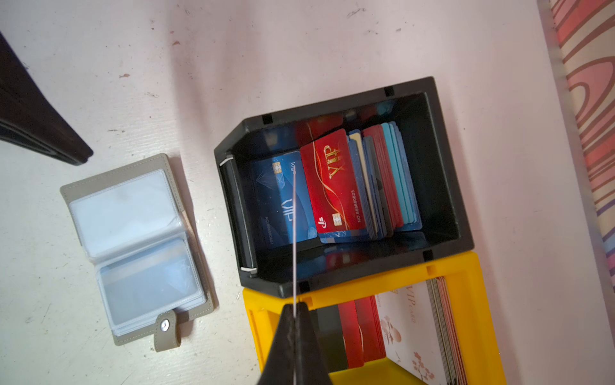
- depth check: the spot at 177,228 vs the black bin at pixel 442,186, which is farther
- The spot at 177,228
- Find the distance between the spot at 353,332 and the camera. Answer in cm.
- 22.2 cm
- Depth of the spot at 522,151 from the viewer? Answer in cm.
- 24.2 cm
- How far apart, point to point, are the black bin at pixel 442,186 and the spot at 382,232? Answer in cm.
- 5.8 cm
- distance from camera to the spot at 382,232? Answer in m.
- 0.192 m
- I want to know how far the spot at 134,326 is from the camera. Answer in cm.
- 21.6 cm
